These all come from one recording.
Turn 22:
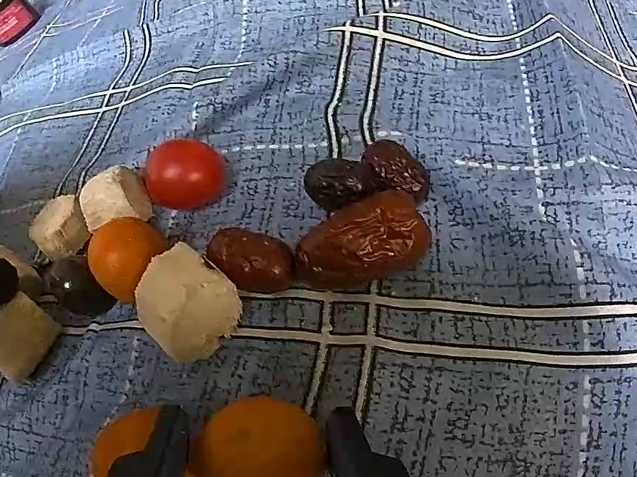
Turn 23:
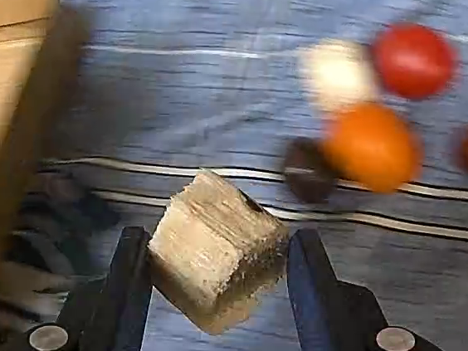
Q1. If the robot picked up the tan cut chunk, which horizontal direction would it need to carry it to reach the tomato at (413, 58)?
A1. right

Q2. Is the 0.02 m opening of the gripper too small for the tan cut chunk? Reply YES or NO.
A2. YES

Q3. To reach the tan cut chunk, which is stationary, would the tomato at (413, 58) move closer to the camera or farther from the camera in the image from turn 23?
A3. closer

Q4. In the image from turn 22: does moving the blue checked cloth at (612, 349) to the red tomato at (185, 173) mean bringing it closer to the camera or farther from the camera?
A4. farther

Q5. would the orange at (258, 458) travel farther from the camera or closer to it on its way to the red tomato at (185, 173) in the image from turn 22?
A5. farther

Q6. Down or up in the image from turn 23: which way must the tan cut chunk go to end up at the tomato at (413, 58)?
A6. up

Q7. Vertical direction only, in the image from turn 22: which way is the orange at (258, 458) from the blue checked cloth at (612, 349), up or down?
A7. down

